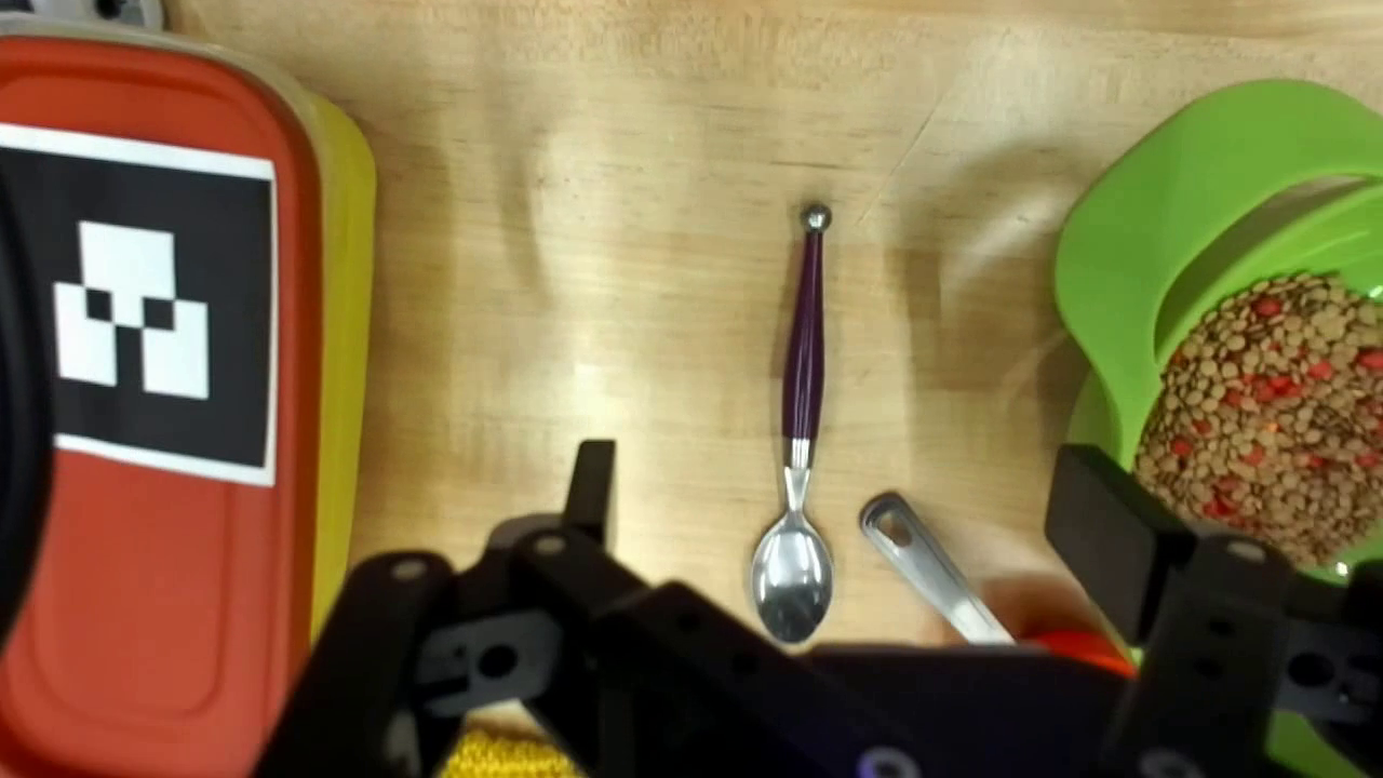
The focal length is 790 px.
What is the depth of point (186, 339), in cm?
22.1
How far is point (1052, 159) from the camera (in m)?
0.275
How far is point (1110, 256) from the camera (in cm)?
20.7
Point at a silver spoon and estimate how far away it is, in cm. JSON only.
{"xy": [790, 568], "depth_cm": 31.1}
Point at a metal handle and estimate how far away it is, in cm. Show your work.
Location: (804, 374)
Edge pixels: (799, 438), (817, 205)
Size in the image = sqrt((817 - 799)^2 + (438 - 205)^2) = 234 px
True size ≈ 8.5 cm
Distance = focal length * true size / size in the image = 790 * 8.5 / 234 = 28.7 cm
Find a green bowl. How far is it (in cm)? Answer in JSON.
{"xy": [1173, 241], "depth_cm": 20.1}
